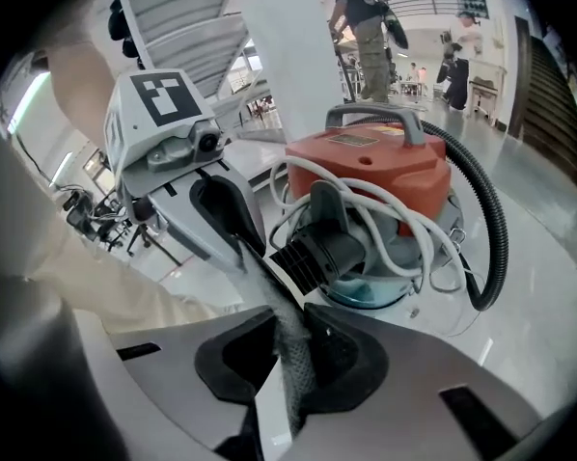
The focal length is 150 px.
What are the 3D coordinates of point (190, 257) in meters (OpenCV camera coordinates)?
(-0.583, 0.154, 0.769)

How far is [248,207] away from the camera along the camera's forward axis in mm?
152

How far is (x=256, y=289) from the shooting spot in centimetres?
11.5

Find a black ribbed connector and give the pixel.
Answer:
[316, 255]

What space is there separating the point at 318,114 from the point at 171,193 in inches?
27.64

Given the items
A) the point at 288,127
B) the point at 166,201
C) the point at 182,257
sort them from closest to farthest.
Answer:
the point at 166,201 → the point at 288,127 → the point at 182,257

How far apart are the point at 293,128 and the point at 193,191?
2.242 ft

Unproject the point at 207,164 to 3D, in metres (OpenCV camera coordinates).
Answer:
(-0.081, -0.067, 0.131)

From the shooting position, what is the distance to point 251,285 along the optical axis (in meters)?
0.116

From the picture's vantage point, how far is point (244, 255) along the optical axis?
122 mm

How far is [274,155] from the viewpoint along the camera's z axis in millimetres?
922

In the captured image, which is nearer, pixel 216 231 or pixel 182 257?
pixel 216 231

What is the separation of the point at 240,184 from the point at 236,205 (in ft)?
0.084

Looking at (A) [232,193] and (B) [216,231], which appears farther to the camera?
(A) [232,193]

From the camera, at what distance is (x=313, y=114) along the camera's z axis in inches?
21.36

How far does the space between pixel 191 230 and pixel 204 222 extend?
0.013m

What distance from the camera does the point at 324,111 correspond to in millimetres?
542

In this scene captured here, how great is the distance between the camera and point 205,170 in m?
0.127
